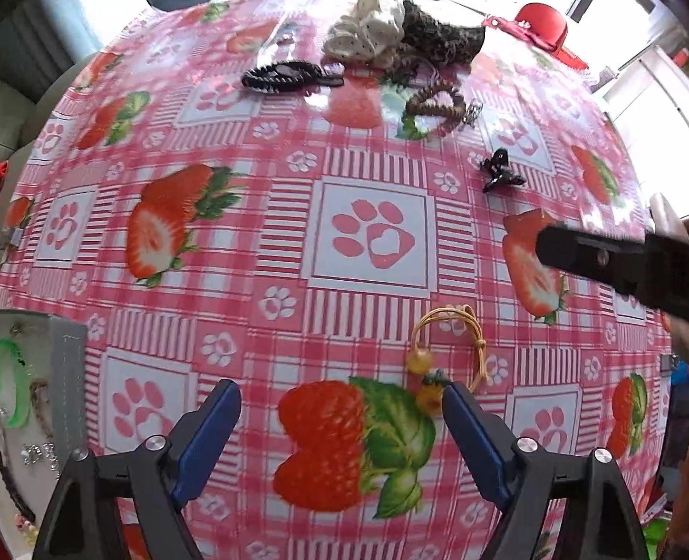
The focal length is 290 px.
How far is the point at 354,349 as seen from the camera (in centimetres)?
14.8

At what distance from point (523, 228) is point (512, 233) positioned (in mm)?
13

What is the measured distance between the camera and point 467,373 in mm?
149

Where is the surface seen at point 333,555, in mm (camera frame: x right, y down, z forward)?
(-6, 156, 112)

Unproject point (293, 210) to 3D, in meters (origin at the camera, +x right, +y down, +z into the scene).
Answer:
(-0.030, -0.041, 0.168)

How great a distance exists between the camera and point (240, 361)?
142mm

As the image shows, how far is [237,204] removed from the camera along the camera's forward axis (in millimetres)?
166

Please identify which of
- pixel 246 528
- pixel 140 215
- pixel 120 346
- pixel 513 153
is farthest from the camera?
pixel 513 153

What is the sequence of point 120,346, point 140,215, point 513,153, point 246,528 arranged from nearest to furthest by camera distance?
point 246,528 → point 120,346 → point 140,215 → point 513,153

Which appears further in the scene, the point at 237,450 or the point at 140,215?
the point at 140,215

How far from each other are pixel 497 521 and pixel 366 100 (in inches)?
12.47

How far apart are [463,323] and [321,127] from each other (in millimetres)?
160

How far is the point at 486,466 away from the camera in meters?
0.062

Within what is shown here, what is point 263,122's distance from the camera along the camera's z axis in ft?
0.616

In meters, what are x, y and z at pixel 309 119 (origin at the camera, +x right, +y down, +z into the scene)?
(-0.025, -0.117, 0.191)

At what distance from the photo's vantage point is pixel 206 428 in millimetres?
73

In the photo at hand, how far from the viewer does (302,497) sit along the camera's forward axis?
123 millimetres

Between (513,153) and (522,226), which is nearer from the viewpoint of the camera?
(522,226)

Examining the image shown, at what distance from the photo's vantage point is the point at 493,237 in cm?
17.4

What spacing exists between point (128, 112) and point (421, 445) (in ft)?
1.187

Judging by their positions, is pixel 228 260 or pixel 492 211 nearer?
pixel 228 260

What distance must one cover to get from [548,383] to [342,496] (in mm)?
145

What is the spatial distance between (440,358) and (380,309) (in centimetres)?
4.2
